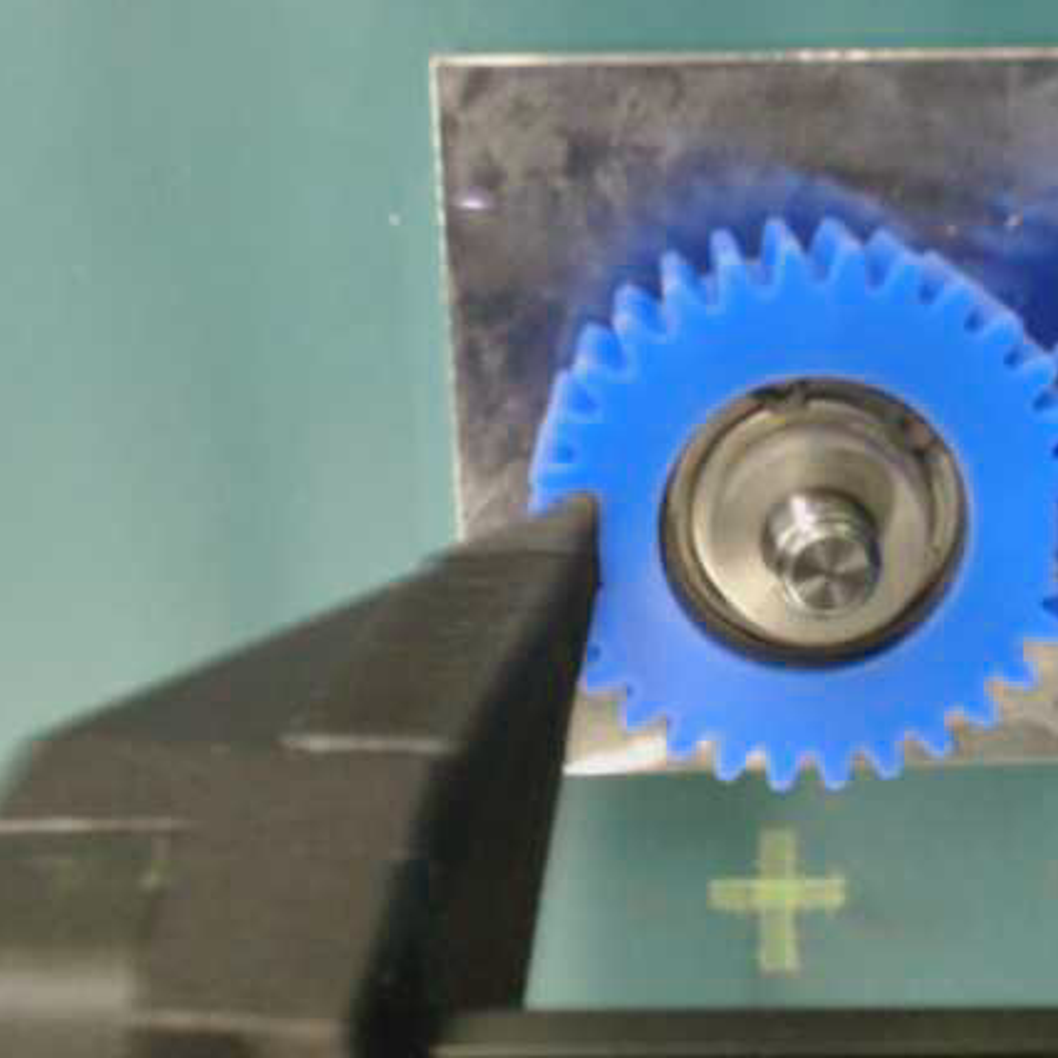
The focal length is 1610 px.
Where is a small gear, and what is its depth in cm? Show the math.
Position in the image: (813, 437)
Opposite edges: (760, 752), (840, 227)
Apparent size = sqrt((840 - 760)**2 + (752 - 227)**2) = 531 px
Physical size ~ 6.2 cm
Distance = focal length * physical size / apparent size = 1610 * 6.2 / 531 = 18.8 cm
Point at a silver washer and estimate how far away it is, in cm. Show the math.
Position in the image: (813, 519)
Opposite edges: (683, 454), (940, 583)
Apparent size = sqrt((940 - 683)**2 + (583 - 454)**2) = 288 px
Physical size ~ 3.3 cm
Distance = focal length * physical size / apparent size = 1610 * 3.3 / 288 = 18.4 cm
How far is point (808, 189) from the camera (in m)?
0.211
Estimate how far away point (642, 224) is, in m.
0.211
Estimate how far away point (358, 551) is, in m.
0.247
